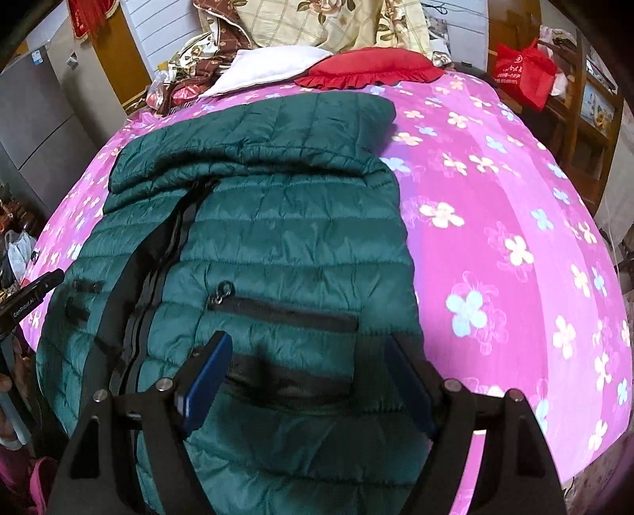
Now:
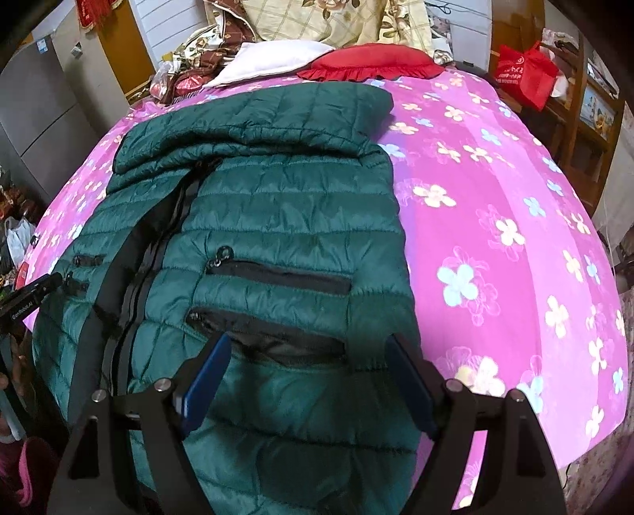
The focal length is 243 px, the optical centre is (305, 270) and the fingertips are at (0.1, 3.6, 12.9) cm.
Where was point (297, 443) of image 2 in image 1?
[307, 481]
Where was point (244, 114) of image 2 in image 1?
[240, 131]
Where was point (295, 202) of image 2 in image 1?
[298, 230]
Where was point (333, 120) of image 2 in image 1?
[335, 136]
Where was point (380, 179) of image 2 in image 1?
[386, 202]
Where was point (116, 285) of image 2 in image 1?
[117, 316]
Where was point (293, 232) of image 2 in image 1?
[296, 265]
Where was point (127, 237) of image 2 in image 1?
[125, 265]
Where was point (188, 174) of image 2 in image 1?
[184, 195]
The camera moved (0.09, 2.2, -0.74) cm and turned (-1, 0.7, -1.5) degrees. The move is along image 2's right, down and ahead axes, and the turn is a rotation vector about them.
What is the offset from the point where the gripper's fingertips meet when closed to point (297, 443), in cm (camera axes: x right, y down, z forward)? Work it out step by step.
Same point in image 1: (307, 481)
Lens distortion: too large to triangulate
Depth ≈ 10.5 cm
Right of the camera ≈ -0.5 cm
Down from the camera ≈ 9.1 cm
From the fingertips = (right, down, depth) - fingertips = (-0.5, 9.1, 10.5) - (0.1, 3.6, 12.9) = (-0.6, 5.5, -2.4) cm
Is that point where the fingertips would close? no
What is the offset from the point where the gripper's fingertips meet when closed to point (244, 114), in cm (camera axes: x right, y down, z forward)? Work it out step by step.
Same point in image 1: (240, 131)
Lens distortion: too large to triangulate
Depth ≈ 23.9 cm
Right of the camera ≈ -7.3 cm
Down from the camera ≈ -18.6 cm
From the fingertips = (right, down, depth) - fingertips = (-7.3, -18.6, 23.9) - (0.1, 3.6, 12.9) = (-7.4, -22.2, 11.0) cm
Is that point where the fingertips would close? no
